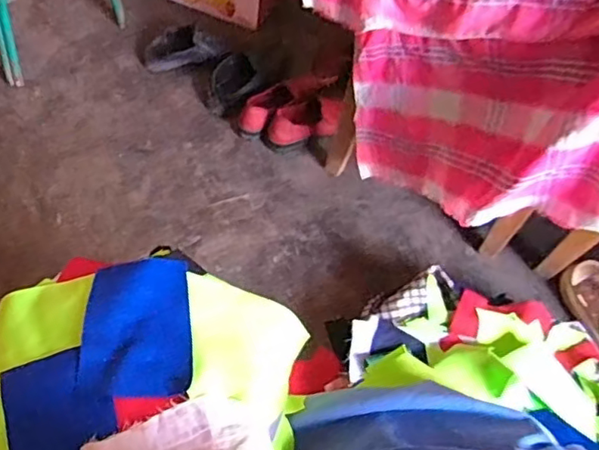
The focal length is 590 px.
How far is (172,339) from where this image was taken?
570mm

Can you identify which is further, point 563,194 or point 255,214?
point 255,214

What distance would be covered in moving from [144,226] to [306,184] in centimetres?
35.6

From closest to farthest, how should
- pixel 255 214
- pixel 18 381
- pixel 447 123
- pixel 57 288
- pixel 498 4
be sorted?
1. pixel 18 381
2. pixel 57 288
3. pixel 498 4
4. pixel 447 123
5. pixel 255 214

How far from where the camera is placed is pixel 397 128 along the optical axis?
44.22 inches

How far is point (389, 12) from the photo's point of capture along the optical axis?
0.979 m

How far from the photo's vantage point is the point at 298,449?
0.577 metres

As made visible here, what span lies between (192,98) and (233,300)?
848 millimetres

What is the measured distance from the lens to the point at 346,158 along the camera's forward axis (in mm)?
1281

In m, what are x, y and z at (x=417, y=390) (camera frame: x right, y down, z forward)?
(0.105, 0.156, 0.572)

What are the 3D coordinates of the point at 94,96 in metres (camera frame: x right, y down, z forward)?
(-0.491, -0.308, 1.358)

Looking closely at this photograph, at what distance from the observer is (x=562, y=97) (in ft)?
3.126

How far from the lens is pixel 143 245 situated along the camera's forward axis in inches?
45.38

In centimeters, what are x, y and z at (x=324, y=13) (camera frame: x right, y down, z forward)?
(3.3, -35.4, 105.3)

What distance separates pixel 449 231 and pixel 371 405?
0.722 m

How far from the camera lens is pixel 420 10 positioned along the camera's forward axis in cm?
95.6

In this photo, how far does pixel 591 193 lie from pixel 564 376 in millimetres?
293

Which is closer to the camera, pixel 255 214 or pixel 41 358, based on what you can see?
pixel 41 358

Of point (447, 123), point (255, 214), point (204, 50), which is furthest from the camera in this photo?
point (204, 50)

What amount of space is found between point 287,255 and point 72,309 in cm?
63.8

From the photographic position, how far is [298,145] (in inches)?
51.79

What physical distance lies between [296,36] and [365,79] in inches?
17.99

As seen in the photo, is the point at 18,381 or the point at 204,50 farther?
the point at 204,50
